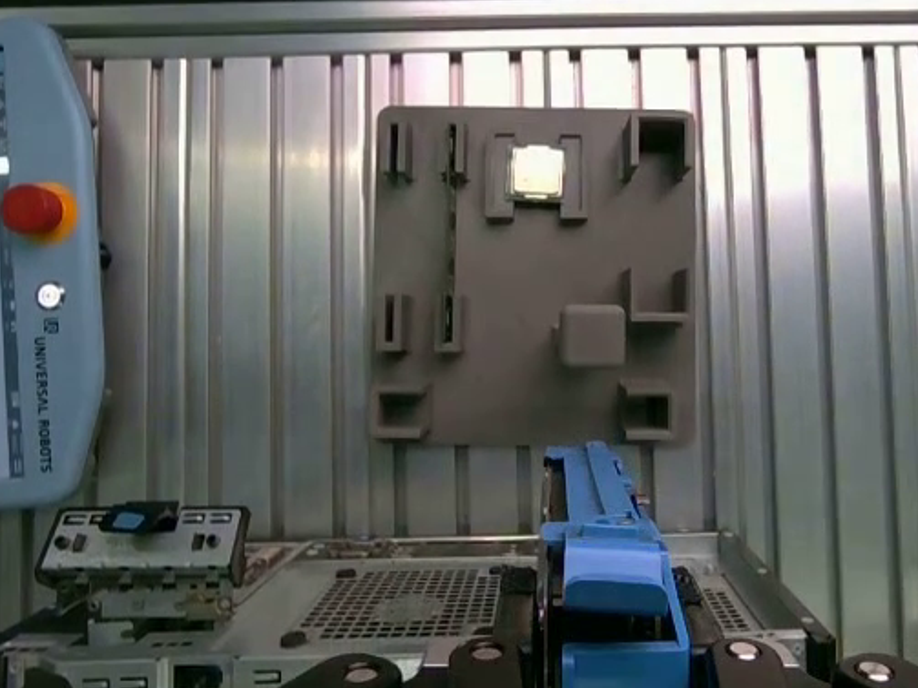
- Quick check: how far is the teach pendant at x=30, y=267 from the small square chip at x=535, y=170? A rough figure will do.
- 31 centimetres
- From this vantage point, how far off is the small square chip at x=535, y=170? A rough figure will do.
- 45 centimetres
- How wide is the small square chip at x=535, y=170, so I know how far to open the claw? A rough figure will do.
- 3 centimetres
